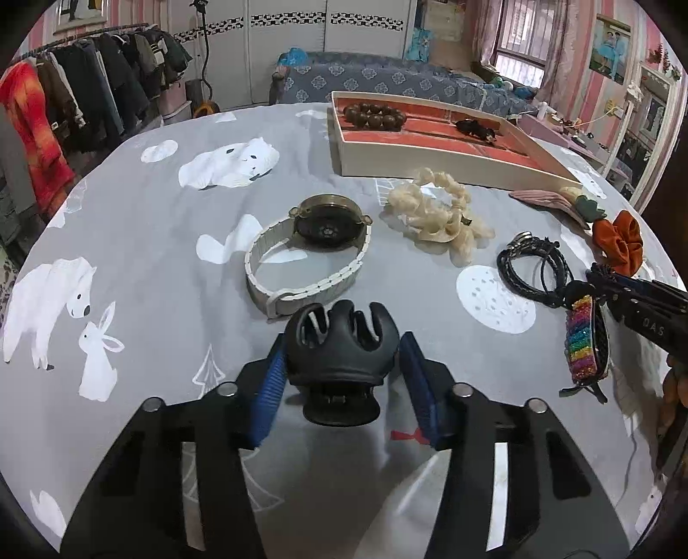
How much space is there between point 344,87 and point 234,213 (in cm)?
142.8

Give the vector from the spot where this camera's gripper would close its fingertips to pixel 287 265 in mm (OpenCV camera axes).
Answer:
(-34, -40, 30)

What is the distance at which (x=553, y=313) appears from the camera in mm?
146

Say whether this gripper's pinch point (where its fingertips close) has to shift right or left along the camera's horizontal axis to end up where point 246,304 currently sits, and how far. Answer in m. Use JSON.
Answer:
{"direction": "left", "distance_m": 0.053}

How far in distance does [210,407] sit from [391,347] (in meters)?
0.07

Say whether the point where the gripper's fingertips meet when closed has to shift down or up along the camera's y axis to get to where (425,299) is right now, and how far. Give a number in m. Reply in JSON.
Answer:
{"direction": "up", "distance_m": 0.020}

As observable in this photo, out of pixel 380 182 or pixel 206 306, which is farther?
pixel 380 182

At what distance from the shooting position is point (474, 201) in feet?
0.73

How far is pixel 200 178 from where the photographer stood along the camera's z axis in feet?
0.73

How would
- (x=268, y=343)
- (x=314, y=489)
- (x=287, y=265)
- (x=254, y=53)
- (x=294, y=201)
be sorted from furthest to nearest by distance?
(x=254, y=53) > (x=294, y=201) > (x=287, y=265) > (x=268, y=343) > (x=314, y=489)

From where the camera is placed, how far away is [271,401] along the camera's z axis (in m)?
0.08

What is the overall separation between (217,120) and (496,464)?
50.2cm

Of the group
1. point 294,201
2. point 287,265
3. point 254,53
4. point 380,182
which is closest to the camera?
point 287,265

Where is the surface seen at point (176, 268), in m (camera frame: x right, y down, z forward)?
(-0.111, -0.004, 0.152)

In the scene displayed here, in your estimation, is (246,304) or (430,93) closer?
(246,304)

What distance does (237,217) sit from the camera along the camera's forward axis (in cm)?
18.7

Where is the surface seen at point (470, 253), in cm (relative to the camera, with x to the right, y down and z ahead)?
(9.1, -1.4, 17.5)

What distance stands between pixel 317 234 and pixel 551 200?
0.26 m

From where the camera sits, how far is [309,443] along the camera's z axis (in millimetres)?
97

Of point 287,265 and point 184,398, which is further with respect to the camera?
point 287,265

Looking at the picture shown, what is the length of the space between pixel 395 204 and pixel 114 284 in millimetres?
213

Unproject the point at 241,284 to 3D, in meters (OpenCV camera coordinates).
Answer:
(-0.059, 0.006, 0.146)

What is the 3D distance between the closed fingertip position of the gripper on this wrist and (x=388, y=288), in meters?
0.04

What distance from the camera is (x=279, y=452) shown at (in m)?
0.09

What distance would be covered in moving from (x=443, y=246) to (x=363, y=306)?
0.08 m

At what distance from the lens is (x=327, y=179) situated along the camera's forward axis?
0.23m

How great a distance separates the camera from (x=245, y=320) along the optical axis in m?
0.13
